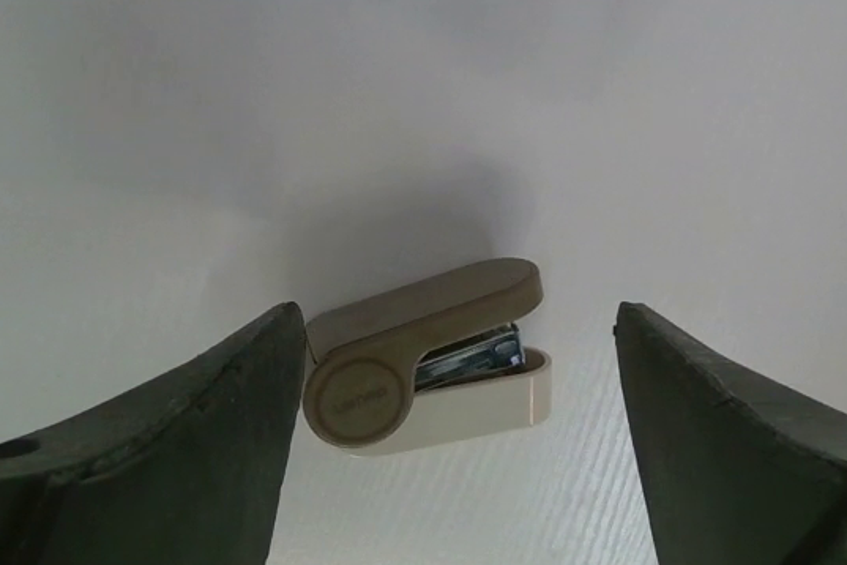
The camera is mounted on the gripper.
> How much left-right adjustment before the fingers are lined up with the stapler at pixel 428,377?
0.008 m to the left
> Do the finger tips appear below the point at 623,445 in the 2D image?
no
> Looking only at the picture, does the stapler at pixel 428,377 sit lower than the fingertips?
yes
